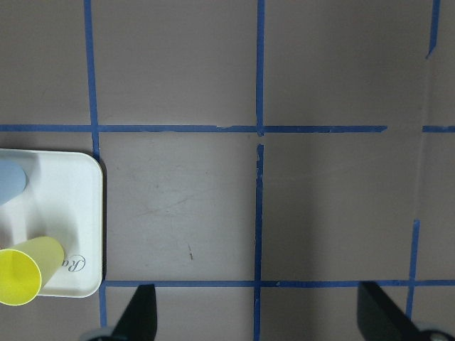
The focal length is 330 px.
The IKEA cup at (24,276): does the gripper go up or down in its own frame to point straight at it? down
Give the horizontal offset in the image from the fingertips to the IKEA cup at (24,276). left by 30.6 cm
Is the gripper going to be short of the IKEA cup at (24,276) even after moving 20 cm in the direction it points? yes
